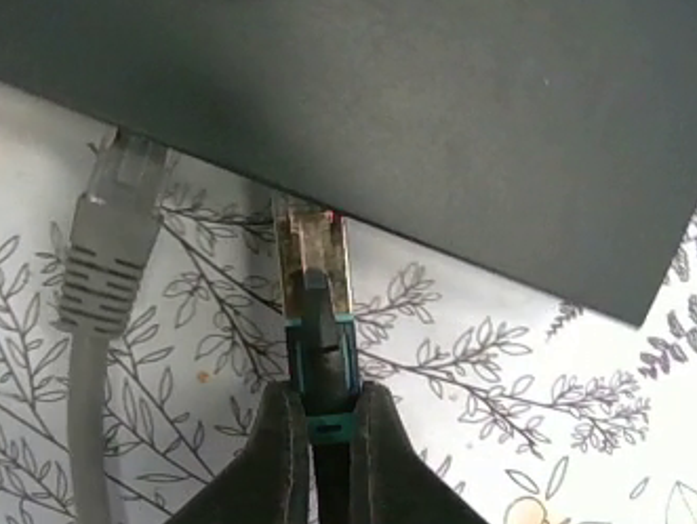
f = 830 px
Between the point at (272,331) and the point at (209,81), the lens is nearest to the point at (209,81).
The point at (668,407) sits 17.0cm from the camera.
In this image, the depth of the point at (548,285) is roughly 13.5cm.
